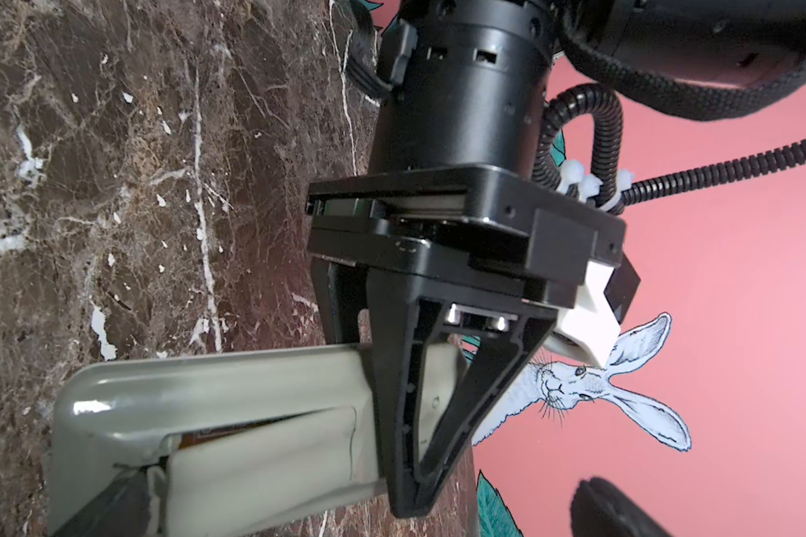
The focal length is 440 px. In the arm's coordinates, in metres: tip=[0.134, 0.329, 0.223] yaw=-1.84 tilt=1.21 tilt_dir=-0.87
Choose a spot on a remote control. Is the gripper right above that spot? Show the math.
Remote control: pixel (237, 428)
Where the gripper would land: (233, 495)
Error right in the picture ≈ -0.001 m
Error up in the picture ≈ 0.015 m
Picture right, in the arm's axes = (cos(yaw), sin(yaw)) = (cos(-1.84), sin(-1.84)) = (-0.266, -0.964)
Picture up, in the arm's axes = (-sin(yaw), cos(yaw)) = (0.964, -0.266)
Move = error right · picture right + error up · picture up = -0.001 · (-0.266, -0.964) + 0.015 · (0.964, -0.266) = (0.015, -0.003) m
Target = tip + move = (0.134, 0.329) + (0.015, -0.003) = (0.149, 0.326) m
Distance to move = √(0.015² + (-0.003)²) = 0.015 m
Lined up (within 0.02 m)? 0.015 < 0.02, so yes
